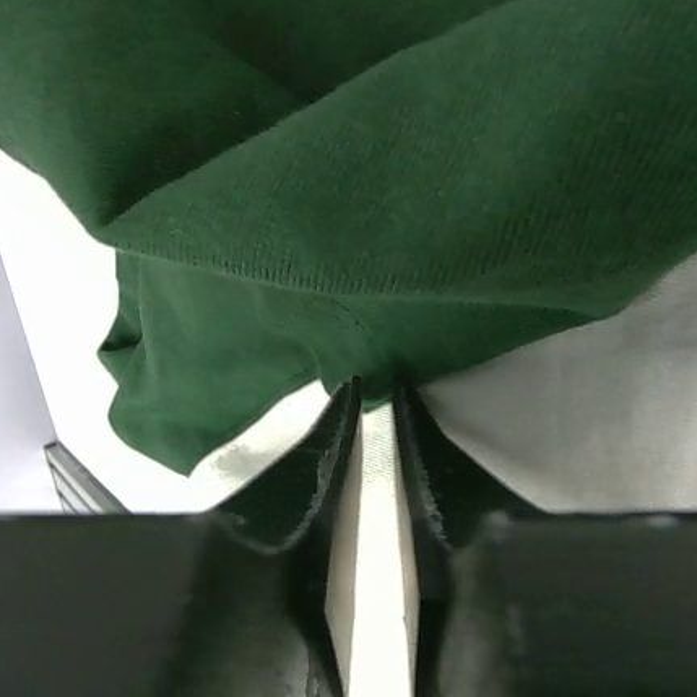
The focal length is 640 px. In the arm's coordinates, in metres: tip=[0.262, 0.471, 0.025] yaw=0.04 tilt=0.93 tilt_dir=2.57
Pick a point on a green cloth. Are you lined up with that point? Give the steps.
Green cloth: pixel (376, 148)
Where the gripper would land if it went straight down: (387, 392)
Gap right in the image ~ 0.034 m
Gap up in the image ~ 0.063 m
Image right, in the arm's axes = (cos(yaw), sin(yaw)) = (cos(0.04), sin(0.04)) = (0.999, 0.040)
Image up, in the arm's axes = (-sin(yaw), cos(yaw)) = (-0.040, 0.999)
Move = gap right * image right + gap up * image up = 0.034 * (0.999, 0.040) + 0.063 * (-0.040, 0.999) = (0.031, 0.064) m
Goal = tip + move = (0.262, 0.471) + (0.031, 0.064) = (0.293, 0.535) m
Length of the move = sqrt(0.031**2 + 0.064**2) = 0.071 m
Lined up (within 0.02 m)? 0.071 >= 0.02, so no
